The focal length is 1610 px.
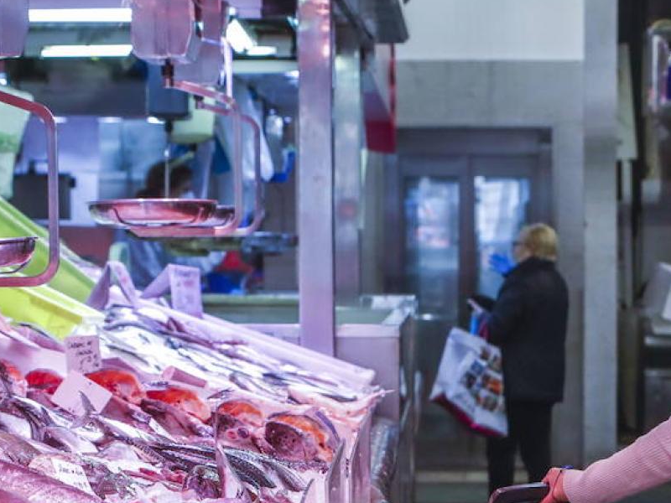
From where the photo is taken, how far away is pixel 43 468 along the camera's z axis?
2.66 m

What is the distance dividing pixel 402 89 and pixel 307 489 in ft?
35.6

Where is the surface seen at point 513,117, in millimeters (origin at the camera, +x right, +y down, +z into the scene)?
(1414, -1061, 12789)

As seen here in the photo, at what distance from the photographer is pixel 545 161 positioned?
12.8 meters

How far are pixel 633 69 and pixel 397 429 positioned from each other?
389 inches

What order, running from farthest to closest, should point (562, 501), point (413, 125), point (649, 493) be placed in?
point (413, 125) → point (649, 493) → point (562, 501)

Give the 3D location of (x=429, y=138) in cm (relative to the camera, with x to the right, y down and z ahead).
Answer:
(77, -91, 1310)

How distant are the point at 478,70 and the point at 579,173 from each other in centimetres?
116

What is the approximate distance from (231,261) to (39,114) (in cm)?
797

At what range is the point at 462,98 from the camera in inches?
506

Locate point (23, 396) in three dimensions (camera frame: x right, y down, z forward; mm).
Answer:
(-631, 297, 3316)

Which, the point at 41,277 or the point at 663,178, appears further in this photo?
the point at 663,178

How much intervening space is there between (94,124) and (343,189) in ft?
14.1

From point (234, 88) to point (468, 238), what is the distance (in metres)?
4.29

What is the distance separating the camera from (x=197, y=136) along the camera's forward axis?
10066 millimetres

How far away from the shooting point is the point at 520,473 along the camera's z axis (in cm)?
1253

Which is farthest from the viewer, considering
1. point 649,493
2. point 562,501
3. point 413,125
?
point 413,125

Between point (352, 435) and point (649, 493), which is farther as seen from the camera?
point (649, 493)

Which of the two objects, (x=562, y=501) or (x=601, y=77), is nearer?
(x=562, y=501)

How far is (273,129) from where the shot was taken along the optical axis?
35.6 feet

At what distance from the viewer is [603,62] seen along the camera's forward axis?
12575mm

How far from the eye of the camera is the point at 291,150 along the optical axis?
11.9 metres

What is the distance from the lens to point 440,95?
12.9 metres
